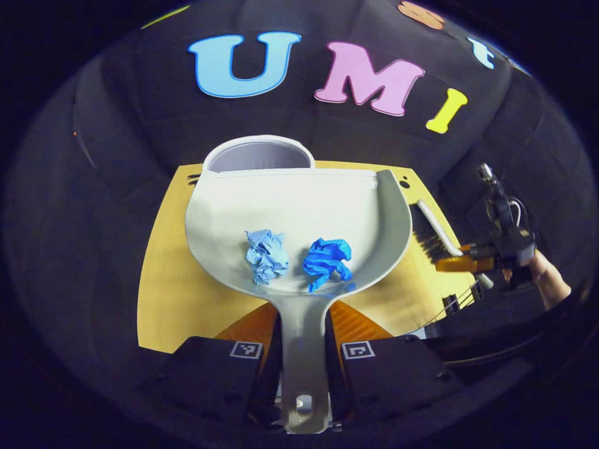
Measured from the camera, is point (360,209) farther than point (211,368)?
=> yes
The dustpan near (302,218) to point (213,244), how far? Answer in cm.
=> 7.6 centimeters
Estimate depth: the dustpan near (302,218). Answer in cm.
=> 16.3 centimeters
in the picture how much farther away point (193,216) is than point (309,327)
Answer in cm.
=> 4.2 centimeters
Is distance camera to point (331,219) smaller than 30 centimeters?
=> yes
